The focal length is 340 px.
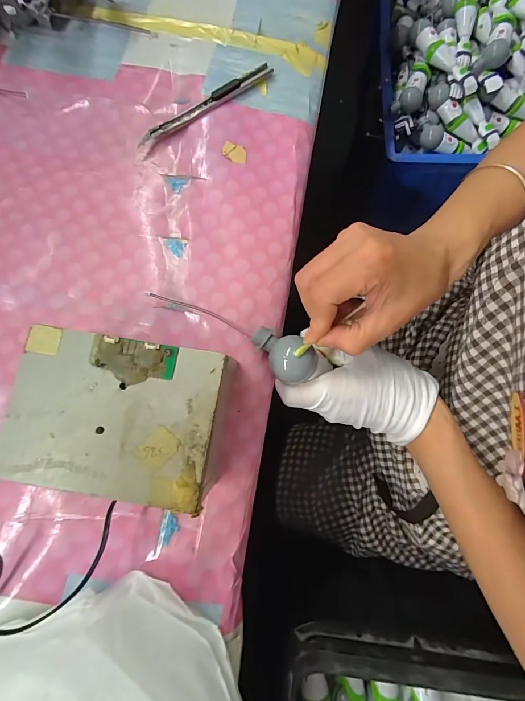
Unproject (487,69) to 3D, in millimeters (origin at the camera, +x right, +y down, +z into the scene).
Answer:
(355, -443, 474)

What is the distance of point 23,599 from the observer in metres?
0.25

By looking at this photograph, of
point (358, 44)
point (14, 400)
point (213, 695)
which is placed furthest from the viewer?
point (358, 44)

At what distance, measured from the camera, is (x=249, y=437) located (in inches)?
10.36

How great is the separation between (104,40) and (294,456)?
50.2cm

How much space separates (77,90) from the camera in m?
0.29

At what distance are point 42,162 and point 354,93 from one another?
2.771 feet

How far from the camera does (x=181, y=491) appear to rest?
0.20 metres

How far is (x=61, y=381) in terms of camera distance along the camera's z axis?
21.5 centimetres

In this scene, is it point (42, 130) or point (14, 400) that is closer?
point (14, 400)

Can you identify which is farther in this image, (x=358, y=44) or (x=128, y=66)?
(x=358, y=44)

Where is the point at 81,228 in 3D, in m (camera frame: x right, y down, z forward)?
(-0.149, -0.102, 0.281)

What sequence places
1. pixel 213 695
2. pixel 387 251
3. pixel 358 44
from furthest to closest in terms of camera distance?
pixel 358 44
pixel 213 695
pixel 387 251

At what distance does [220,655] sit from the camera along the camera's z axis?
0.25m

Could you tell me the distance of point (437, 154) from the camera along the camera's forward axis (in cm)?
51.2

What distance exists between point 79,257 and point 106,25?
0.23 meters

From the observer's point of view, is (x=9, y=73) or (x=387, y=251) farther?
(x=9, y=73)

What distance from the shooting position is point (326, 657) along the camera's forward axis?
29.8 cm

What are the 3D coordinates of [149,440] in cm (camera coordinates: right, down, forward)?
(-6.6, 5.2, 20.9)

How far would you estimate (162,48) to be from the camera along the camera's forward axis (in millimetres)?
296

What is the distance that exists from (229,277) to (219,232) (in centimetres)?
4.0

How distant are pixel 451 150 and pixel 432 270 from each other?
47.0 centimetres

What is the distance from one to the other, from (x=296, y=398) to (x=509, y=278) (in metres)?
0.17
